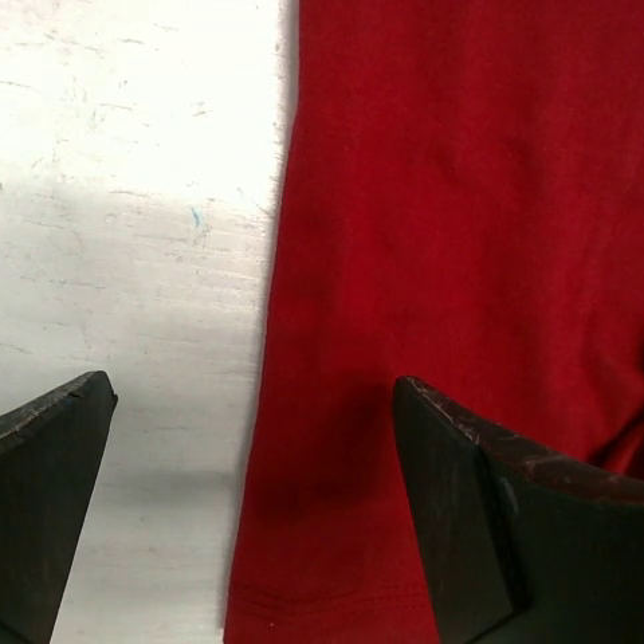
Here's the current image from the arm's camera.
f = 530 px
The side offset from the fingertips to the red cloth near 490,228 works out to 70 mm to the right.
To be level with the red cloth near 490,228, the gripper must still advance 38 mm.
